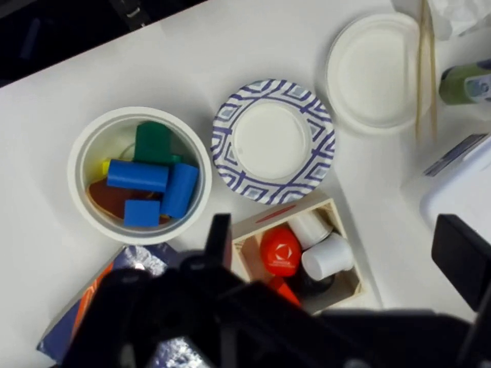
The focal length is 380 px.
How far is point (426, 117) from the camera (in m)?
0.50
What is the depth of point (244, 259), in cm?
48.3
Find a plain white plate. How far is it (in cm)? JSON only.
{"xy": [373, 72], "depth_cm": 48.6}
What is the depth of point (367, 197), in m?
0.52
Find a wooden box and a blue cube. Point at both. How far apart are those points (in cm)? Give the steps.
Wooden box: pixel (250, 227), depth ~ 46.1 cm
Blue cube: pixel (141, 212), depth ~ 42.0 cm
Offset across the image ~ 12.2 cm
Depth offset = 46.1 - 42.0 = 4.1 cm
Distance = sqrt(offset across the image**2 + depth offset**2) = sqrt(12.2**2 + 4.1**2) = 12.9 cm
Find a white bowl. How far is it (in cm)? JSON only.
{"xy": [75, 168], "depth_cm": 40.4}
